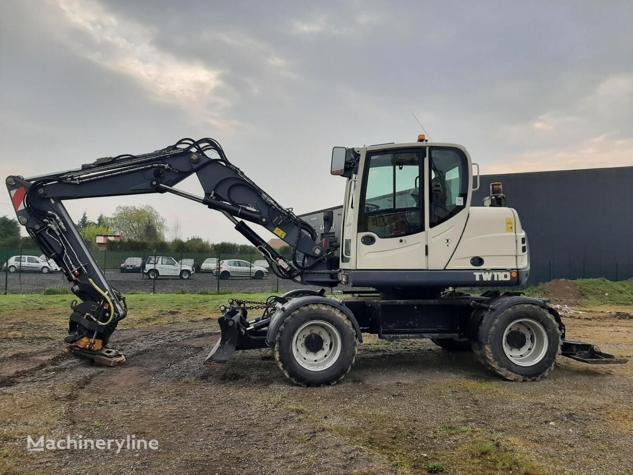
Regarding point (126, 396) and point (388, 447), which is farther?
point (126, 396)

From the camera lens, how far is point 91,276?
22.1 ft

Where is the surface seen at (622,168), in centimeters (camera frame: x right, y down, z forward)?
(1466, -330, 2111)

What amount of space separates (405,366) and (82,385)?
456 cm

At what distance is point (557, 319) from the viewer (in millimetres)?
6246

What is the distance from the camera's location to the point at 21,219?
6660mm

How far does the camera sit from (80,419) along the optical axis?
4.38m

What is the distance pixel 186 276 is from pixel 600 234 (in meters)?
21.4

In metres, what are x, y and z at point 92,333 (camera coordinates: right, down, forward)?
(-3.36, 1.44, 6.59)

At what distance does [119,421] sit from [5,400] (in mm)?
1638

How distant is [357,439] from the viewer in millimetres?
3988

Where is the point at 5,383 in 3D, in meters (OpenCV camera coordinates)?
(-3.93, 1.84, 5.56)

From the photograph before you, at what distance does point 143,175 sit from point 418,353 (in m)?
5.50

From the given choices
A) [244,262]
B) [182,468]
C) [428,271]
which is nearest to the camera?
[182,468]

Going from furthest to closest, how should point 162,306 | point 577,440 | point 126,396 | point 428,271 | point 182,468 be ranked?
1. point 162,306
2. point 428,271
3. point 126,396
4. point 577,440
5. point 182,468

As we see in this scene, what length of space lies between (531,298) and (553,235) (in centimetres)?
1784

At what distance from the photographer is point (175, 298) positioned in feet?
55.4

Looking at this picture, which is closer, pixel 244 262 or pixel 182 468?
pixel 182 468

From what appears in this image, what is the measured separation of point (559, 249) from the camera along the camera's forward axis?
21703 mm

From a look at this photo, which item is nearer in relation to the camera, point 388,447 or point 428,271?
point 388,447

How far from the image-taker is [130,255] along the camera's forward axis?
24516 millimetres

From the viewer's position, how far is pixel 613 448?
12.6 feet

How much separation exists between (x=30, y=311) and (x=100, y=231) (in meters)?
50.8
